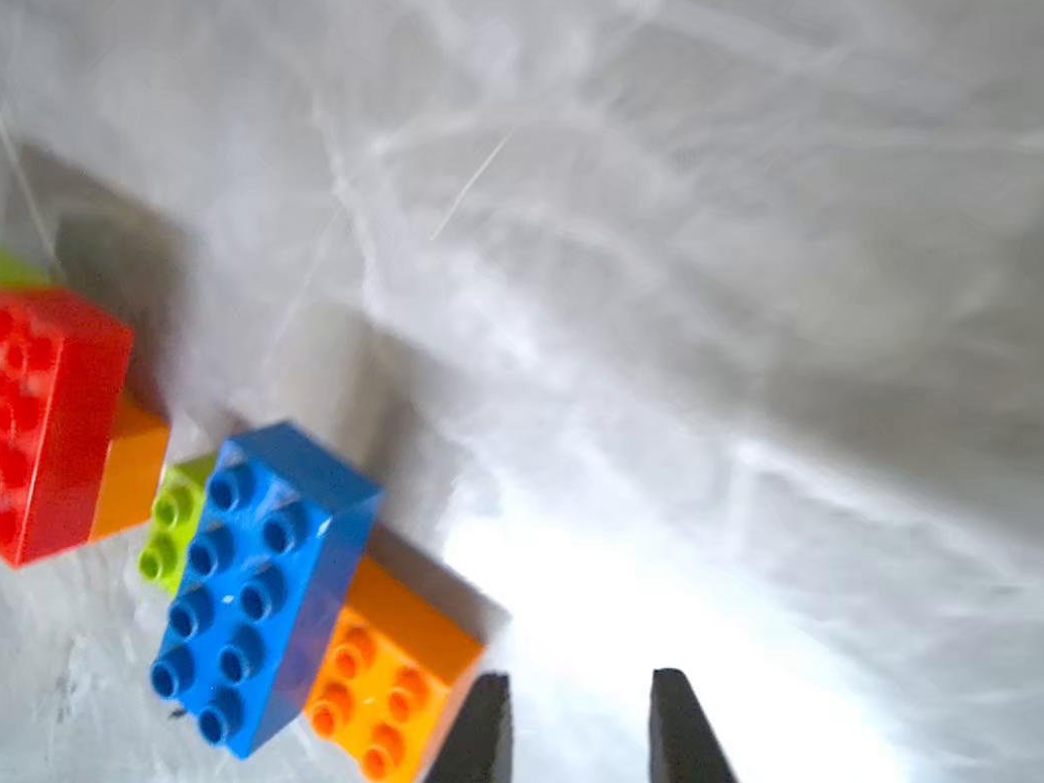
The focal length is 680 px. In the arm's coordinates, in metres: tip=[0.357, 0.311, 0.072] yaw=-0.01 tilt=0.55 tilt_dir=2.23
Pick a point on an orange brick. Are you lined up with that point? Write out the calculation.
Orange brick: at (399, 659)
Where the gripper would land: (671, 552)
Error right in the image ≈ -0.062 m
Error up in the image ≈ -0.026 m
Image right, in the arm's axes = (cos(yaw), sin(yaw)) = (cos(-0.01), sin(-0.01)) = (1.000, -0.010)
Image up, in the arm's axes = (-sin(yaw), cos(yaw)) = (0.010, 1.000)
Move = error right * image right + error up * image up = -0.062 * (1.000, -0.010) + (-0.026) * (0.010, 1.000) = (-0.062, -0.025) m
Target = tip + move = (0.357, 0.311) + (-0.062, -0.025) = (0.295, 0.286) m
Distance to move = sqrt((-0.062)^2 + (-0.025)^2) = 0.067 m
Lined up (within 0.02 m)? 0.067 >= 0.02, so no
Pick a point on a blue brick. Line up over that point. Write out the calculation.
Blue brick: at (278, 545)
Where the gripper would land: (671, 552)
Error right in the image ≈ -0.077 m
Error up in the image ≈ 0.004 m
Image right, in the arm's axes = (cos(yaw), sin(yaw)) = (cos(-0.01), sin(-0.01)) = (1.000, -0.010)
Image up, in the arm's axes = (-sin(yaw), cos(yaw)) = (0.010, 1.000)
Move = error right * image right + error up * image up = -0.077 * (1.000, -0.010) + 0.004 * (0.010, 1.000) = (-0.077, 0.005) m
Target = tip + move = (0.357, 0.311) + (-0.077, 0.005) = (0.280, 0.316) m
Distance to move = sqrt((-0.077)^2 + 0.005^2) = 0.077 m
Lined up to begin with (within 0.02 m)? 0.077 >= 0.02, so no
